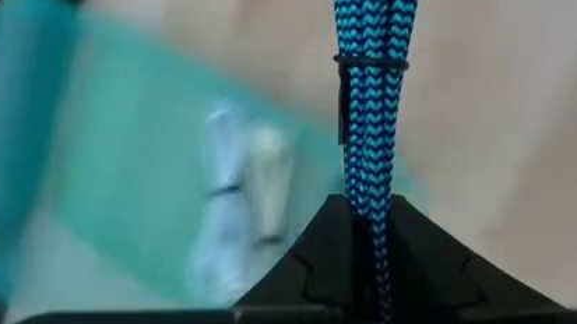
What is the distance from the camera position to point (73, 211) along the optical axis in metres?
0.357

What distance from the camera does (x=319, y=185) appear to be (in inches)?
10.81

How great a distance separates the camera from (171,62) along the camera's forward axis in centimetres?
30.1

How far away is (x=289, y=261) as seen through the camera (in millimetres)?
74

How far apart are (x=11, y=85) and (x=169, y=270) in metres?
0.158

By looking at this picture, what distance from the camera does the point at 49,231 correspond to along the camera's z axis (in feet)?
1.214

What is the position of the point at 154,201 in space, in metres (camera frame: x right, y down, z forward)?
(-0.093, 0.027, 0.326)

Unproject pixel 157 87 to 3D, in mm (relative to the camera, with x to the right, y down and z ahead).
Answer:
(-88, -51, 308)

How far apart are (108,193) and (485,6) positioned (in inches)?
11.05

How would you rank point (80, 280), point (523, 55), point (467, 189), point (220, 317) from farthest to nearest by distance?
point (80, 280) > point (467, 189) > point (523, 55) > point (220, 317)

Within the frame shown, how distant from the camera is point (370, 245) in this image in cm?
8.9

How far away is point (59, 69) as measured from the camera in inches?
12.57

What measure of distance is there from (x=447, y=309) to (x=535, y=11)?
21.0 centimetres

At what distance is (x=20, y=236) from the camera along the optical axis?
1.204 feet

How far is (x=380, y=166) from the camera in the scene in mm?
86

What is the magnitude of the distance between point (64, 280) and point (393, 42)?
370mm

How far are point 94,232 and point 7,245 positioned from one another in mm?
64

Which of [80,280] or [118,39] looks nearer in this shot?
[118,39]

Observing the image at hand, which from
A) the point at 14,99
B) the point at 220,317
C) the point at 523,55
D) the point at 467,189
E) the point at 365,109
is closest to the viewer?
the point at 220,317

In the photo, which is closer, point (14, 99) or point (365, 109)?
point (365, 109)

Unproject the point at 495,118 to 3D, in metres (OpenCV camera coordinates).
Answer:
(0.110, -0.023, 0.232)

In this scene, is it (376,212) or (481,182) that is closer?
(376,212)

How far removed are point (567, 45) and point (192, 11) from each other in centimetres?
21.9
